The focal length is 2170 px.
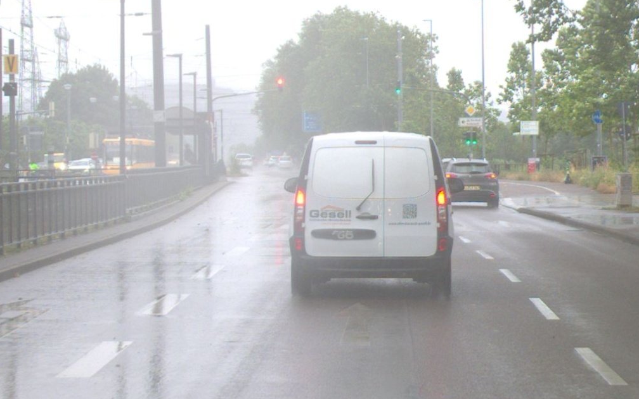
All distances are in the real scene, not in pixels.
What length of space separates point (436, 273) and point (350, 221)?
1044 millimetres

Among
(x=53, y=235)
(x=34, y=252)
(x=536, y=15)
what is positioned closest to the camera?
(x=34, y=252)

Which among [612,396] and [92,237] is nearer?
[612,396]

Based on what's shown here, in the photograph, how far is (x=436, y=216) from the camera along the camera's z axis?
22367 millimetres

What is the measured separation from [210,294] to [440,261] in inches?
99.5

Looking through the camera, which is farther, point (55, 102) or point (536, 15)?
point (536, 15)

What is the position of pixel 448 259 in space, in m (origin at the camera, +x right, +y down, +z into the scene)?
(1.33, 0.61, 22.31)

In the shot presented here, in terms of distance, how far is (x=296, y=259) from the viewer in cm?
2212

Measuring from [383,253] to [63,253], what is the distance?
812 cm

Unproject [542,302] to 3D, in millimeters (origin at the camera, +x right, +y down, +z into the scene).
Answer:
(2177, 1004, 21185)

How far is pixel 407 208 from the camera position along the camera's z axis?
22386mm

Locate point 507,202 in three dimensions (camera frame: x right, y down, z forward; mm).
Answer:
(5459, 77, 63002)

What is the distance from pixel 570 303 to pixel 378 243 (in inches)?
88.3

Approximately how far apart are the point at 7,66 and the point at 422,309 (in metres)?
23.4

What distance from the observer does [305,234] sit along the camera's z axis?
73.0 feet

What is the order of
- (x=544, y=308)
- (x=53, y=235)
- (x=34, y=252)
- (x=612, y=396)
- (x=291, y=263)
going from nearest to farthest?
(x=612, y=396) < (x=544, y=308) < (x=291, y=263) < (x=34, y=252) < (x=53, y=235)

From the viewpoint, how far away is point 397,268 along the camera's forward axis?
22.8 metres

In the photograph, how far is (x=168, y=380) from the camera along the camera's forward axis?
13036 mm

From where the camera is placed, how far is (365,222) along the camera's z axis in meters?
22.4

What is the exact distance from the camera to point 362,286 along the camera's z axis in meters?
22.4

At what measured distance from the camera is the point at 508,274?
1038 inches

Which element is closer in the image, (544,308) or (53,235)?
(544,308)

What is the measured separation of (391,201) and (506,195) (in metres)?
41.2
